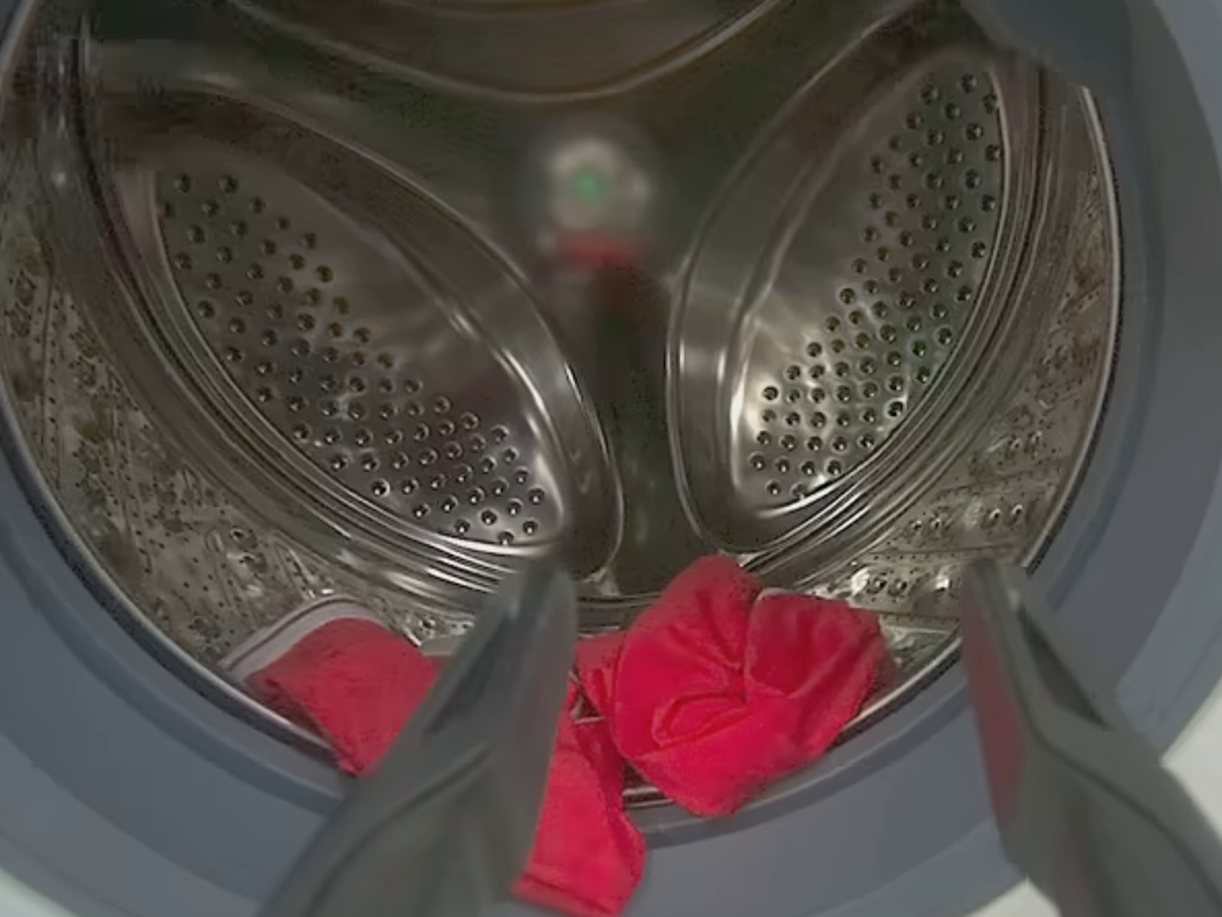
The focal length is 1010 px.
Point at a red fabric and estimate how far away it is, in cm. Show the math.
Pixel: (749, 670)
Endpoints: (651, 607), (823, 751)
Span in pixels = √((823 - 651)² + (751 - 607)²) = 224 px
Real span ≈ 7.6 cm
Distance from the camera = focal length · real span / span in pixels = 1010 · 7.6 / 224 = 34.3 cm
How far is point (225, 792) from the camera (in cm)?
25.6
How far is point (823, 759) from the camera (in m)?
0.31
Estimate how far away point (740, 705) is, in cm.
31.4
